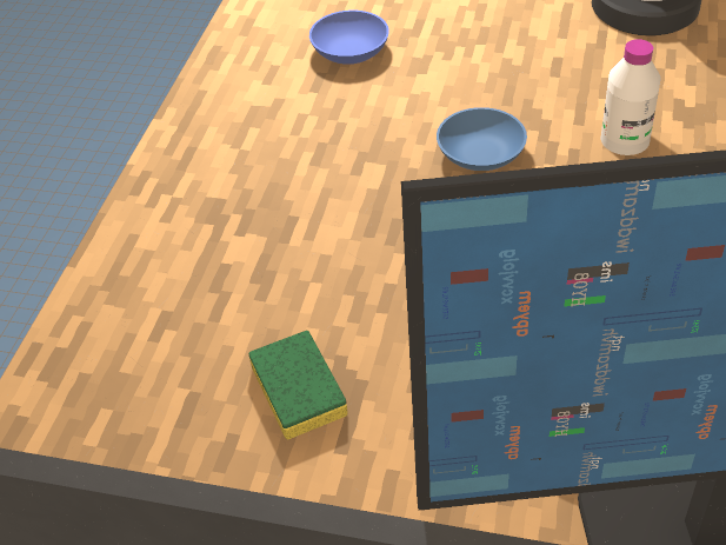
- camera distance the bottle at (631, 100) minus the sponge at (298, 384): 17 cm
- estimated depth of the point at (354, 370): 101 cm
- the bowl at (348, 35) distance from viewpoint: 138 cm
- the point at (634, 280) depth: 59 cm
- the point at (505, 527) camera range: 88 cm
